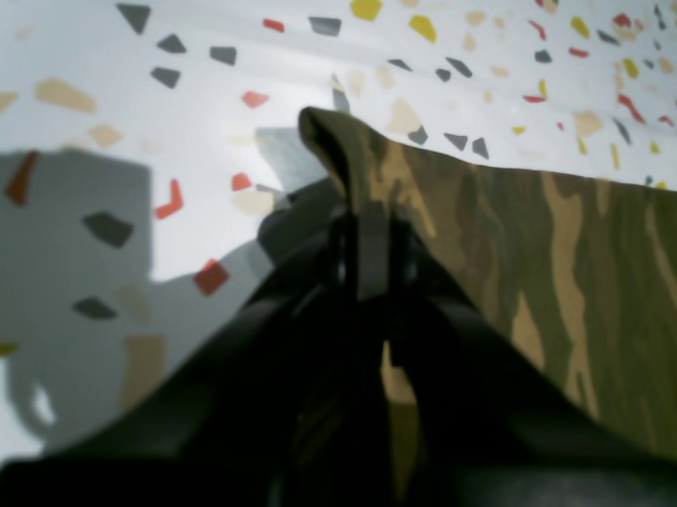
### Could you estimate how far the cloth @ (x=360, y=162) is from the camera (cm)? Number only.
12.0

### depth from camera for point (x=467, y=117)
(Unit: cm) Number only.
15.5

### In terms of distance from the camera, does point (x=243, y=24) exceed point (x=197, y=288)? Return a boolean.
true

